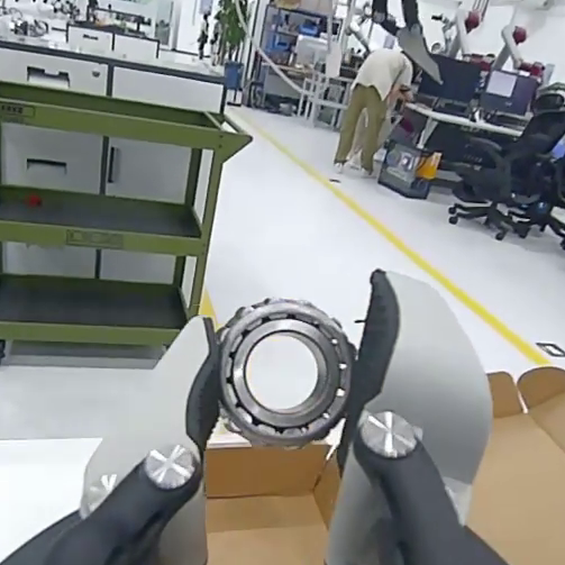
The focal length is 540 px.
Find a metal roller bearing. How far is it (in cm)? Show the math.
Location: (295, 426)
Edge pixels: (285, 300), (285, 446)
Size in the image = 446 - 300 = 146 px
True size ≈ 3.4 cm
Distance = focal length · true size / size in the image = 540 · 3.4 / 146 = 12.6 cm
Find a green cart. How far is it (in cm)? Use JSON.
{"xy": [91, 194], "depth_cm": 167.4}
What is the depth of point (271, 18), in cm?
515.6
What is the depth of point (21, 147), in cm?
156.2
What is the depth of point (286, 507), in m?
0.521
